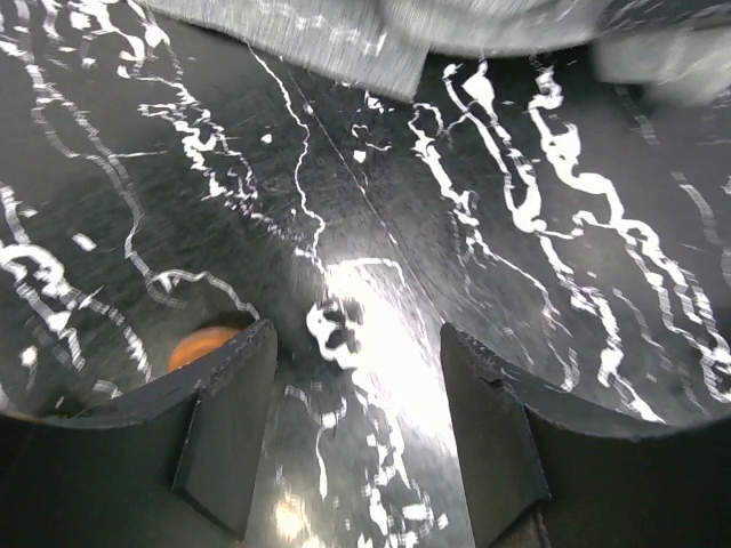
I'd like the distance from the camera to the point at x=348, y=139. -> 0.237 meters.
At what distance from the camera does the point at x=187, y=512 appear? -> 0.072 meters.
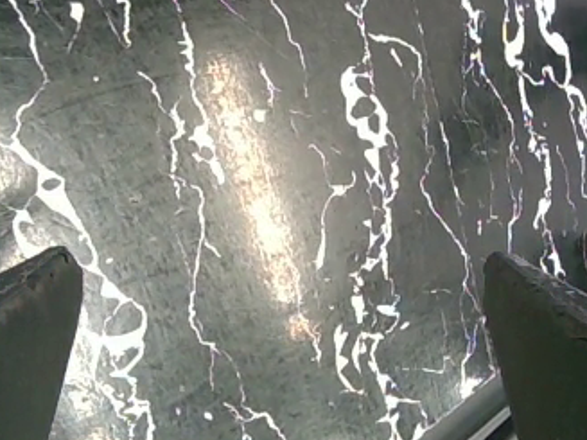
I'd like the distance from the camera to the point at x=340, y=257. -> 0.346 meters.
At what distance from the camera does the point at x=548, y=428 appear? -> 0.116 meters.
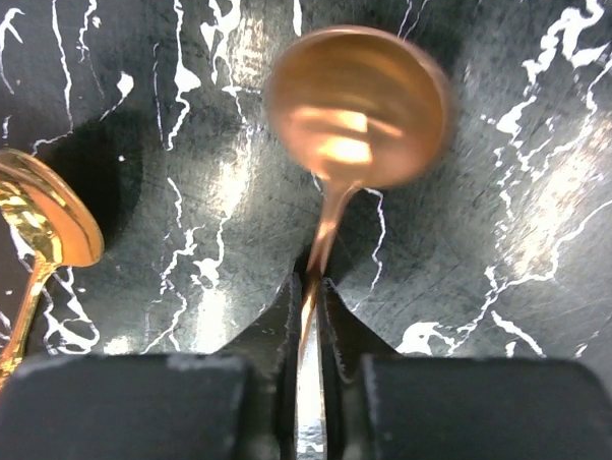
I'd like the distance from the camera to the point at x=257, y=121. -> 0.126 meters.
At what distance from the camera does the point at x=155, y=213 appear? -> 0.150 meters.
